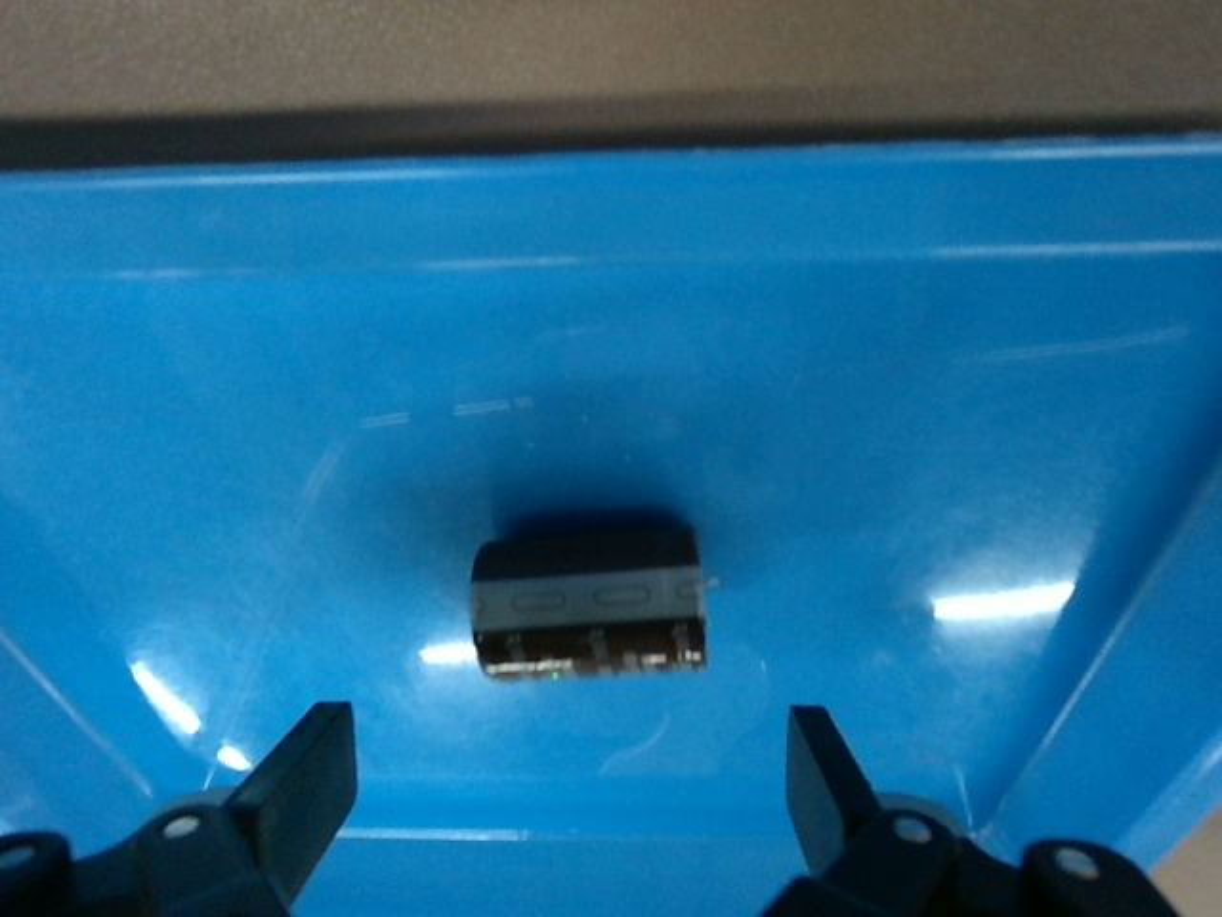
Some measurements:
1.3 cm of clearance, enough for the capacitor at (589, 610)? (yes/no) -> No.
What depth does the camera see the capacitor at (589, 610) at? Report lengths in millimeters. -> 142
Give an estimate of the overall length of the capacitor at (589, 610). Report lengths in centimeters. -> 4.4
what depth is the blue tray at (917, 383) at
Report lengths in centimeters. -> 13.8
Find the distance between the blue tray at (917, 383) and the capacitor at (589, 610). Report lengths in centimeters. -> 7.5
